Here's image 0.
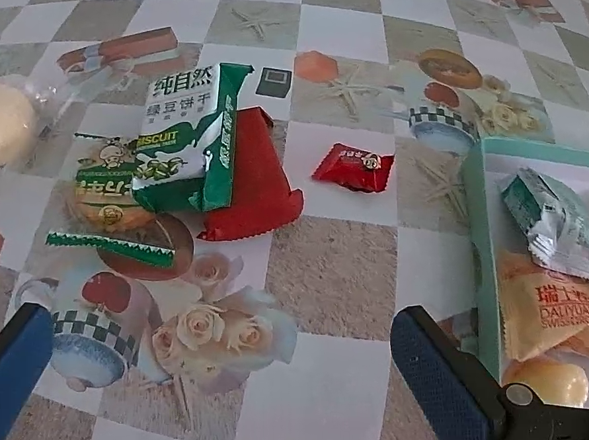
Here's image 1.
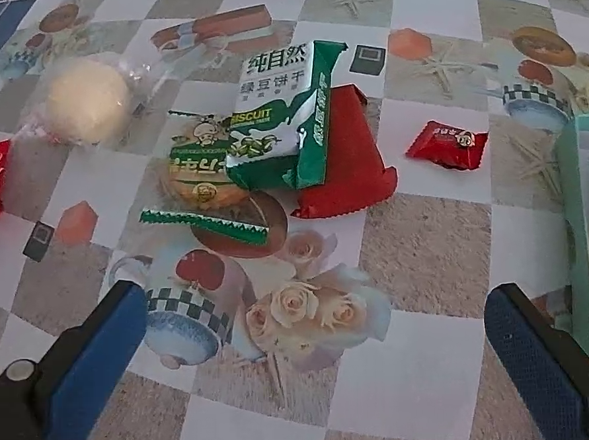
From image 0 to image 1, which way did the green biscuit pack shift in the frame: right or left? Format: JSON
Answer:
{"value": "right"}
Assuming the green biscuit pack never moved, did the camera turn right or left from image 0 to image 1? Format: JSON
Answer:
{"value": "left"}
